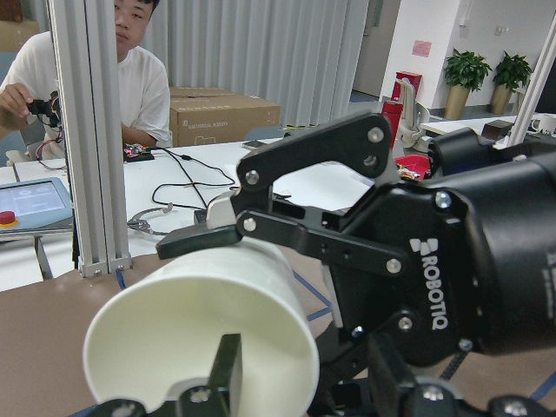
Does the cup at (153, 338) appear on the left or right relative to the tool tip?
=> The side of the gripper that the cup at (153, 338) is on is the left.
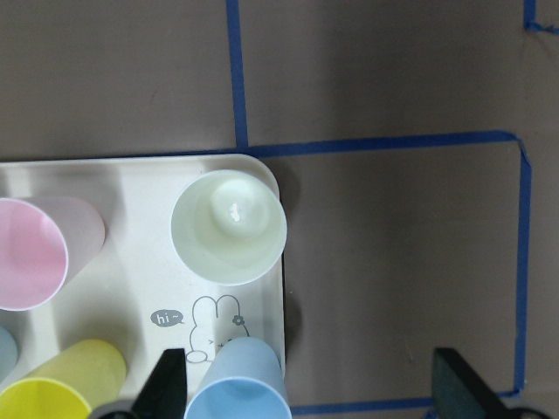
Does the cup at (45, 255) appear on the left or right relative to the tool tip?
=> The side of the gripper that the cup at (45, 255) is on is the left.
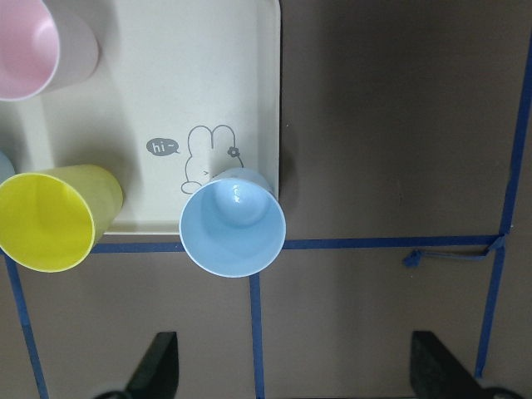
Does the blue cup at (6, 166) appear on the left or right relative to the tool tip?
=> The side of the gripper that the blue cup at (6, 166) is on is the left.
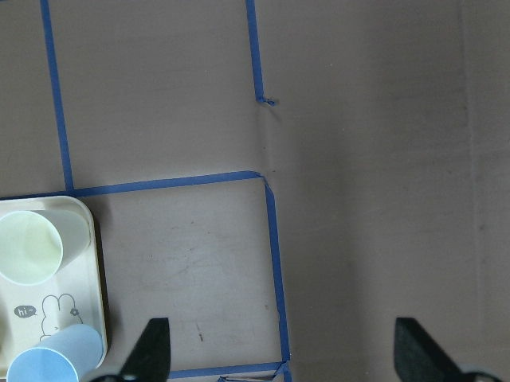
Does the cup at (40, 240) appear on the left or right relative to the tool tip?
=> The side of the gripper that the cup at (40, 240) is on is the left.
